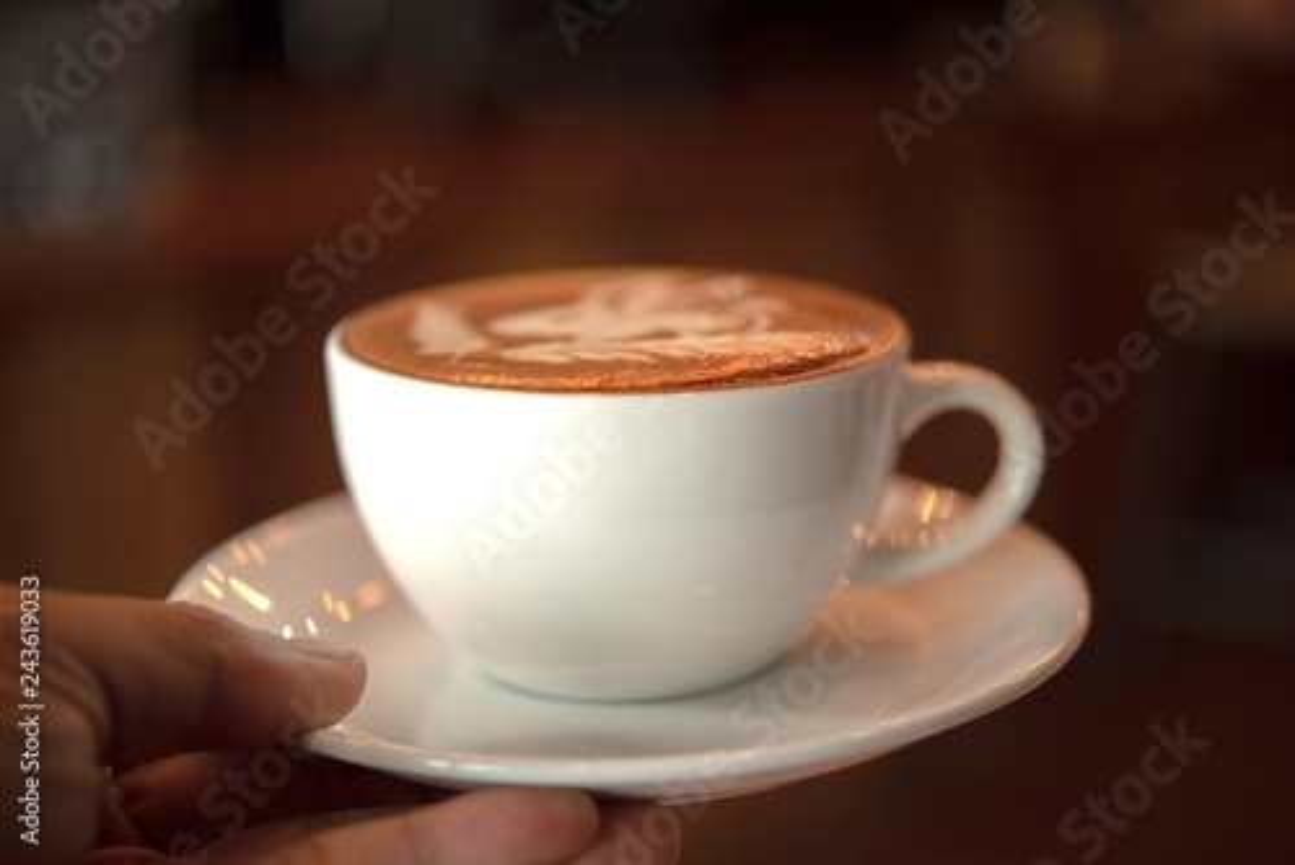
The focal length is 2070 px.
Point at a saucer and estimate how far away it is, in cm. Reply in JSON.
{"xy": [661, 744], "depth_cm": 33.4}
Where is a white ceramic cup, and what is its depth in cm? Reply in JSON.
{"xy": [653, 514], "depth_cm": 32.7}
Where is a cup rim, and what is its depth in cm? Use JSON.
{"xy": [752, 384], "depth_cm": 32.5}
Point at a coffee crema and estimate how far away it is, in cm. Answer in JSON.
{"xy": [622, 330], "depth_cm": 36.0}
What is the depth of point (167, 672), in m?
0.321
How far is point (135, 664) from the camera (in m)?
0.319
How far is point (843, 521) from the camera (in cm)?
34.6
